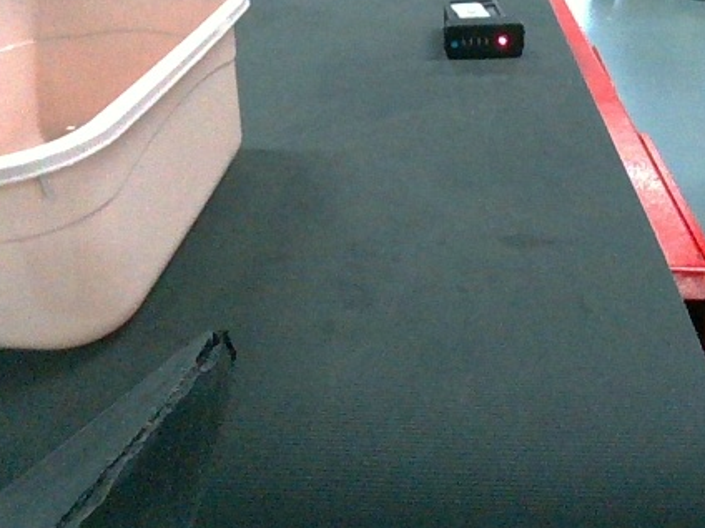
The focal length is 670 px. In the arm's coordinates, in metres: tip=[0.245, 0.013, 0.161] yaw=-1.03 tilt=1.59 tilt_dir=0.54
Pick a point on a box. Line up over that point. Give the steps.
Box: at (45, 170)
Going straight down, the gripper lands: below the picture
Gap right in the picture: about -0.193 m
Gap up in the picture: about 0.196 m
Picture right, in the arm's axes = (cos(yaw), sin(yaw)) = (cos(-1.03), sin(-1.03)) = (0.515, -0.857)
Picture up, in the arm's axes = (-sin(yaw), cos(yaw)) = (0.857, 0.515)
Move = gap right * picture right + gap up * picture up = -0.193 * (0.515, -0.857) + 0.196 * (0.857, 0.515) = (0.069, 0.266) m
Goal = tip + move = (0.245, 0.013) + (0.069, 0.266) = (0.314, 0.279) m
Length of the move = sqrt(0.069^2 + 0.266^2) = 0.275 m
Lined up to begin with (within 0.02 m)? 0.275 >= 0.02, so no
